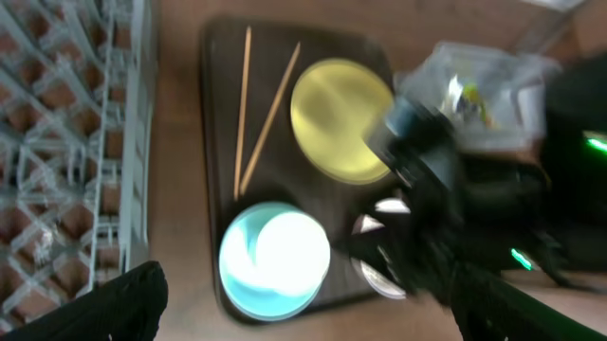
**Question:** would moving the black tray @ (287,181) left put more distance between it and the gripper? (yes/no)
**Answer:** yes

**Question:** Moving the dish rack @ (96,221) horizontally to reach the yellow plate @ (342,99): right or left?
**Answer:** right

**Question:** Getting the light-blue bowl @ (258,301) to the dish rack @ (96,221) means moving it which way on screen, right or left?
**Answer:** left

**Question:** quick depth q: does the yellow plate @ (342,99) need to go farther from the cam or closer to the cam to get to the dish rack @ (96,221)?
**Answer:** closer

